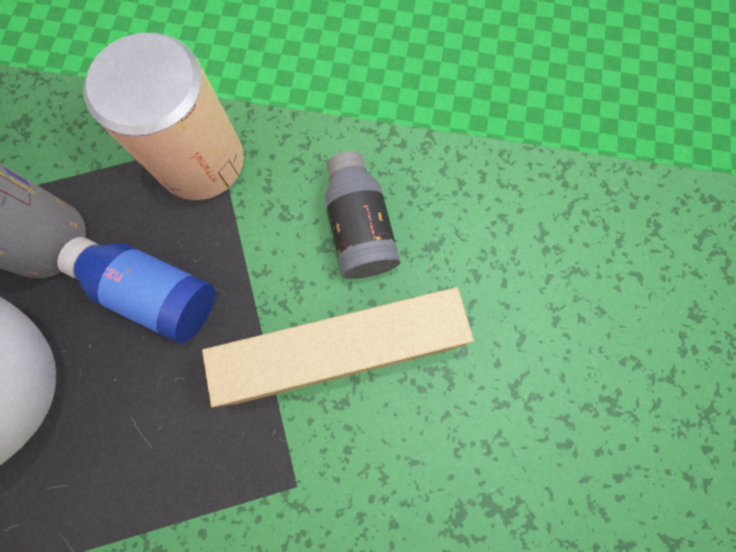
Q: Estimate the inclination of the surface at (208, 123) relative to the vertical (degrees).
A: 0
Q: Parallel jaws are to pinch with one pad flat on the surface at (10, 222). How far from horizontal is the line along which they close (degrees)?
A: 0
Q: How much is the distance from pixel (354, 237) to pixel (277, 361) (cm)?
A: 10.3
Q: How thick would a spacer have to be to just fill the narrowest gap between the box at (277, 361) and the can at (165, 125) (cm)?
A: 13.0
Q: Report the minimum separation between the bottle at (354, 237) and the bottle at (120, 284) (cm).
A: 9.6
